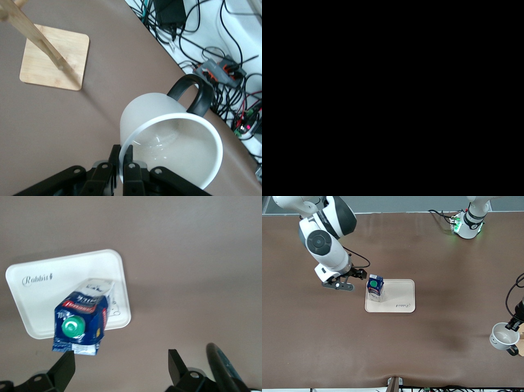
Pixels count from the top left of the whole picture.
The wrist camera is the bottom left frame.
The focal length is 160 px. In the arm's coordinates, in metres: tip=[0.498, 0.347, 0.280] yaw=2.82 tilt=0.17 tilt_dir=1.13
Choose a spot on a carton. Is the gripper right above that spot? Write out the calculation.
Carton: at (80, 322)
Where the gripper would land: (129, 286)
Gap right in the image ≈ -0.068 m
Gap up in the image ≈ -0.005 m
Image right, in the arm's axes = (cos(yaw), sin(yaw)) = (cos(2.82), sin(2.82)) = (-0.949, 0.316)
Image up, in the arm's axes = (-sin(yaw), cos(yaw)) = (-0.316, -0.949)
Move = gap right * image right + gap up * image up = -0.068 * (-0.949, 0.316) + (-0.005) * (-0.316, -0.949) = (0.066, -0.017) m
Target = tip + move = (0.498, 0.347) + (0.066, -0.017) = (0.564, 0.330) m
Distance to move = sqrt(0.066^2 + (-0.017)^2) = 0.068 m
Lined up (within 0.02 m)? 0.068 >= 0.02, so no
